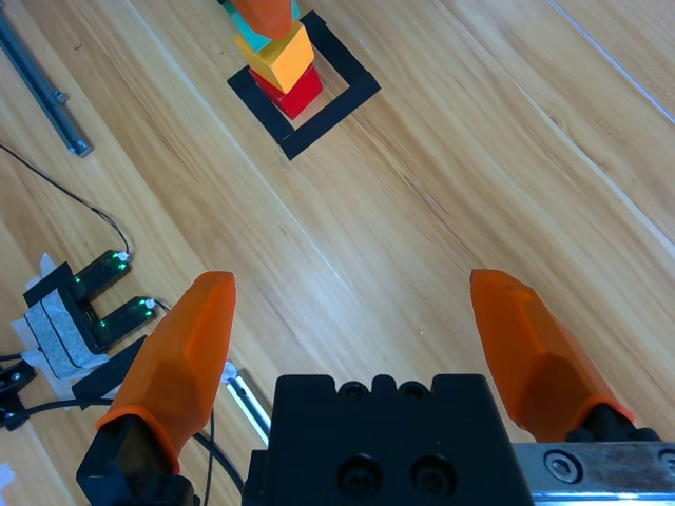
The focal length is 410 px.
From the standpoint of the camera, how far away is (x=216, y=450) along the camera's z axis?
35.1 centimetres

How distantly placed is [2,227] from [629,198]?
569 mm

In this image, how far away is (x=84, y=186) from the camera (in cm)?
39.7

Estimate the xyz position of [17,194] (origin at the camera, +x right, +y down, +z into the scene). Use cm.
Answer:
(-31.9, -6.7, 40.8)

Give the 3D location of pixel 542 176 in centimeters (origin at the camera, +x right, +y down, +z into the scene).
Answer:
(16.7, -6.9, 33.3)

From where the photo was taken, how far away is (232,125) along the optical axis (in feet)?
1.245

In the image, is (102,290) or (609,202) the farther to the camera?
(102,290)

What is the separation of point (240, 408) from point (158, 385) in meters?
0.283

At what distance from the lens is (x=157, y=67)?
0.397 metres

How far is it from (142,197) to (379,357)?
0.861 feet

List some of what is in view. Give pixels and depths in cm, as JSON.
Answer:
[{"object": "metal rail", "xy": [42, 91], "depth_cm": 39.7}]

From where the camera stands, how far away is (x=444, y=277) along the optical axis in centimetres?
33.9

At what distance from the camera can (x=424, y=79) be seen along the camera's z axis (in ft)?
1.166

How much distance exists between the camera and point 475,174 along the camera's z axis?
0.342 m

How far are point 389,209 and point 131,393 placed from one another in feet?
0.940

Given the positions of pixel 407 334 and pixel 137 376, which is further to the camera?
pixel 407 334

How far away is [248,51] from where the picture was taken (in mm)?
296

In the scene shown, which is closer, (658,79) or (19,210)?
(658,79)
